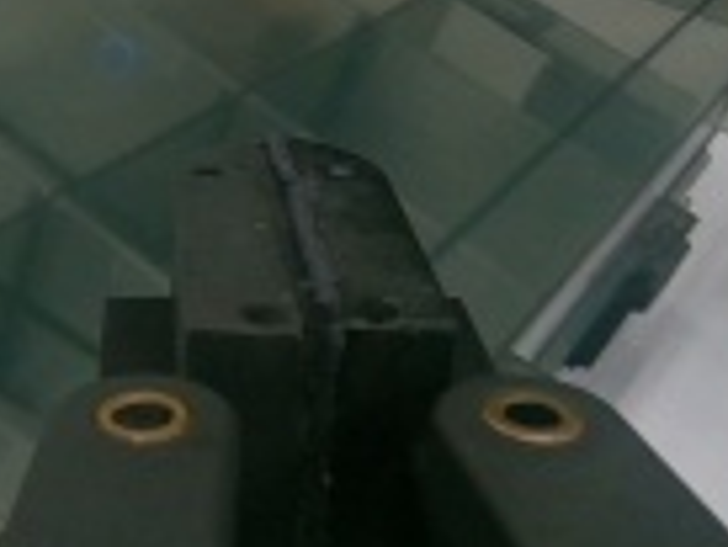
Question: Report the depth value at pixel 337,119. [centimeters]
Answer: 20.5 cm

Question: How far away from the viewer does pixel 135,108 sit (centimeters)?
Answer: 18.3 cm

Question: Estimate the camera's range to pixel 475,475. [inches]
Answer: 2.8 in

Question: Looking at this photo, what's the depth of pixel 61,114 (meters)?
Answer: 0.174 m

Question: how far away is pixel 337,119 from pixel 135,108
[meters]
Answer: 0.038 m

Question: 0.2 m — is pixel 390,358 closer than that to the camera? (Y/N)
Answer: Y

